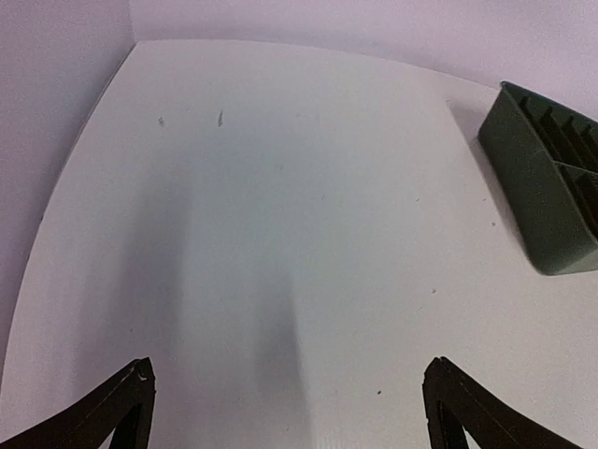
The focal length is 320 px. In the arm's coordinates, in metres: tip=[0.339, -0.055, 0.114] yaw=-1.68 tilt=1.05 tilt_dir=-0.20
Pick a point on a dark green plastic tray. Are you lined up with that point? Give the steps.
Dark green plastic tray: pixel (538, 144)
Going straight down, the gripper lands at: (262, 397)
Error right in the picture ~ 0.259 m
Error up in the picture ~ 0.195 m
Picture right, in the arm's axes = (cos(yaw), sin(yaw)) = (cos(-1.68), sin(-1.68)) = (-0.109, -0.994)
Picture up, in the arm's axes = (-sin(yaw), cos(yaw)) = (0.994, -0.109)
Move = error right * picture right + error up * picture up = 0.259 * (-0.109, -0.994) + 0.195 * (0.994, -0.109) = (0.166, -0.279) m
Goal = tip + move = (0.339, -0.055) + (0.166, -0.279) = (0.505, -0.334) m
Distance to move = sqrt(0.166**2 + (-0.279)**2) = 0.325 m
Lined up (within 0.02 m)? 0.325 >= 0.02, so no
